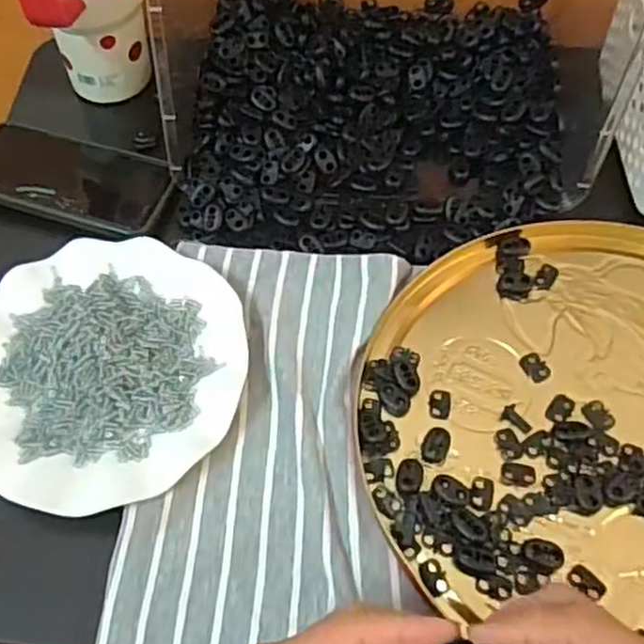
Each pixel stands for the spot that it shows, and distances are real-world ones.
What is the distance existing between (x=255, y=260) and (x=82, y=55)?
8.78 inches

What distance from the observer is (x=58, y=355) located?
0.43 m

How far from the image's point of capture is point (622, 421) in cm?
44.5

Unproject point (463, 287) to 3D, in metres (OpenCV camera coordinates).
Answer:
(0.093, -0.024, 0.488)

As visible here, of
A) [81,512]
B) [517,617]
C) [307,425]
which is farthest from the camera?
[307,425]

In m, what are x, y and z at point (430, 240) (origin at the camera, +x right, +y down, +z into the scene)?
(0.074, -0.058, 0.507)

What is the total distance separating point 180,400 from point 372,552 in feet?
0.46

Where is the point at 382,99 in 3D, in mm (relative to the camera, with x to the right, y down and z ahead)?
(44, -170, 538)

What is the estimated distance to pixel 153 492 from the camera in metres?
0.39

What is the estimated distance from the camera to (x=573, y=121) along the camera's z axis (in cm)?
52.3

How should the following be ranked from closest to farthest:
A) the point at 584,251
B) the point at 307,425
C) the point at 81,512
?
the point at 81,512 < the point at 307,425 < the point at 584,251

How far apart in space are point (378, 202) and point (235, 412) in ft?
0.62

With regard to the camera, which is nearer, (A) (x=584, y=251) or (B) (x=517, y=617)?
(B) (x=517, y=617)

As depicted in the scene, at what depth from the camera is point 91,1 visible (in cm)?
48.4

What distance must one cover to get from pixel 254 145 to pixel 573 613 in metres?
0.36

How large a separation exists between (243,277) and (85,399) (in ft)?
0.44

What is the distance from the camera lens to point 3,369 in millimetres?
433

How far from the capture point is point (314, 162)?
0.52 metres

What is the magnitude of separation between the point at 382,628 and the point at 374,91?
15.07 inches

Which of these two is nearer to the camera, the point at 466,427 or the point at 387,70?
the point at 466,427

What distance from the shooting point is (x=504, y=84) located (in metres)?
0.53

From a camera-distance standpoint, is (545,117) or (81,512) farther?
(545,117)

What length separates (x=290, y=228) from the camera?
506 millimetres
